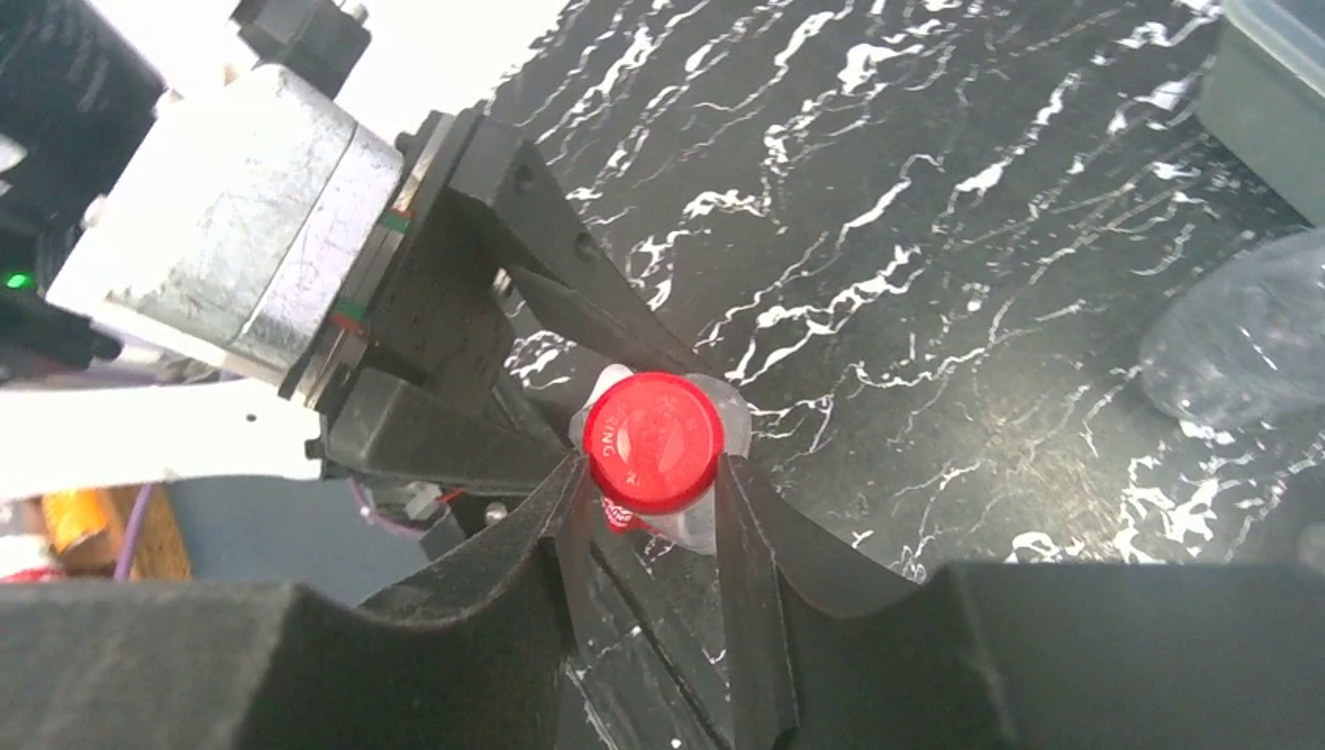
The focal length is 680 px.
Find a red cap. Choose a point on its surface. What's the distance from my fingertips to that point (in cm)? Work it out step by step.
Where the fingertips would meet: at (655, 468), depth ≈ 14.9 cm
Red cap: at (655, 425), depth ≈ 14.8 cm
Ahead = object depth - fingertip depth = 14.8 - 14.9 = -0.1 cm
Right of the fingertips ≈ 0.0 cm
Down from the fingertips ≈ -0.9 cm
Total distance = √(ahead² + right² + down²) = √((-0.1)² + 0.0² + (-0.9)²) = 0.9 cm
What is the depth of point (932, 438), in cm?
42.4
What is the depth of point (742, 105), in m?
0.52
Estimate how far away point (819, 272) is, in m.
0.47
